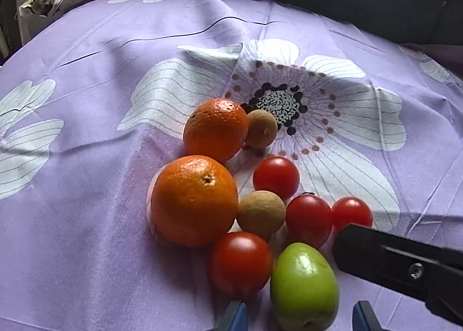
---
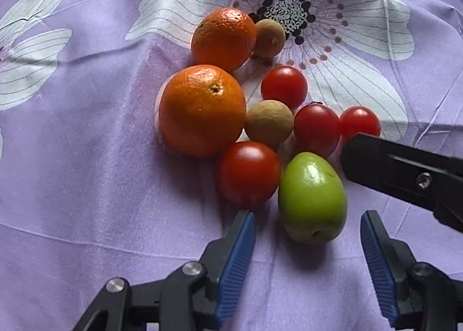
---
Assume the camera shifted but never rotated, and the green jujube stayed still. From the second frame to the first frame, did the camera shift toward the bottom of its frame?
no
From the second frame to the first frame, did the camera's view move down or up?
up
